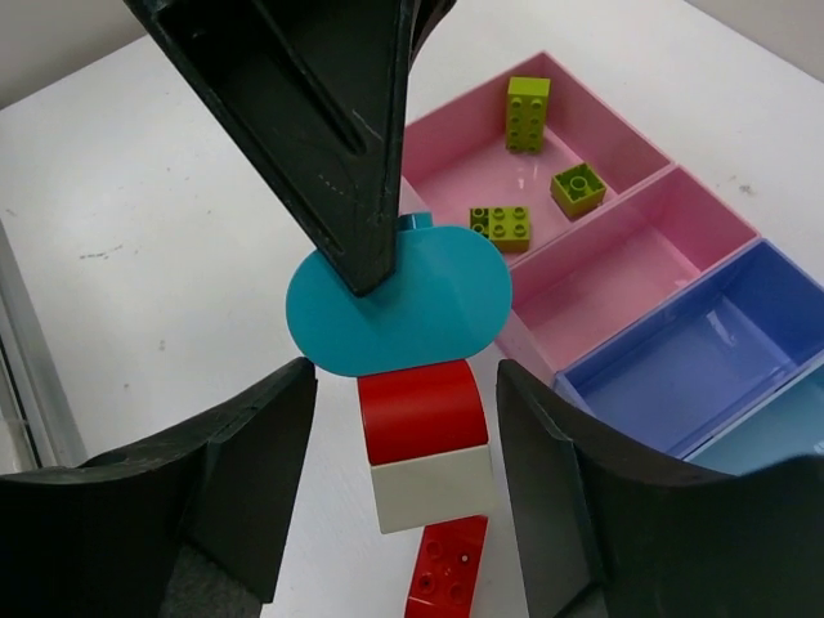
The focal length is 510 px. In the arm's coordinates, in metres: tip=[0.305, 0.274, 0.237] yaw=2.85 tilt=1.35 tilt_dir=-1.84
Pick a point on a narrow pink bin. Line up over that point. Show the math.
Narrow pink bin: pixel (582, 289)
Going straight down, the gripper lands at: (403, 370)
Gap right in the image ≈ 0.108 m
Gap up in the image ≈ 0.141 m
Image right, in the arm's axes = (cos(yaw), sin(yaw)) = (cos(2.85), sin(2.85)) = (-0.958, 0.287)
Image up, in the arm's axes = (-sin(yaw), cos(yaw)) = (-0.287, -0.958)
Move = gap right · image right + gap up · image up = 0.108 · (-0.958, 0.287) + 0.141 · (-0.287, -0.958) = (-0.144, -0.104) m
Target = tip + move = (0.305, 0.274) + (-0.144, -0.104) = (0.161, 0.170) m
Distance to move = √((-0.144)² + (-0.104)²) = 0.178 m
Lined up already (within 0.02 m)? 0.178 ≥ 0.02, so no
